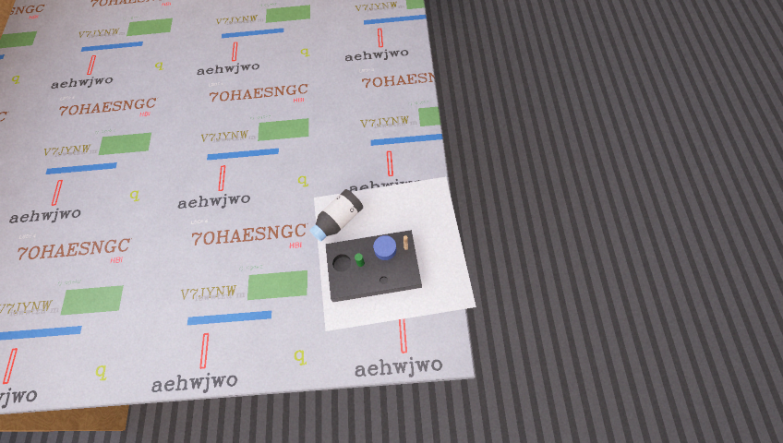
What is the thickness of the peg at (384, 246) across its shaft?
Roughly 3.9 centimeters.

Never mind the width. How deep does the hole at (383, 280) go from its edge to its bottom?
Roughly 0.7 centimeters.

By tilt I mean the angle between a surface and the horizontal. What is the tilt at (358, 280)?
Roughly 0°.

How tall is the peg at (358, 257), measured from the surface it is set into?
Roughly 3.1 centimeters.

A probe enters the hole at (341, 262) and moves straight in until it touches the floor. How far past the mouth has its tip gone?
Roughly 1.5 centimeters.

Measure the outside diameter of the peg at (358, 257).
Roughly 1.4 centimeters.

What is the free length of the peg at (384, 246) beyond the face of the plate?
Roughly 1.9 centimeters.

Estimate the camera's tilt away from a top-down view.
Roughly 25°.

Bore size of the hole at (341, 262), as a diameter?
Roughly 3.3 centimeters.

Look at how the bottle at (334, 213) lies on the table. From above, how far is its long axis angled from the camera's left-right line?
Roughly 47°.

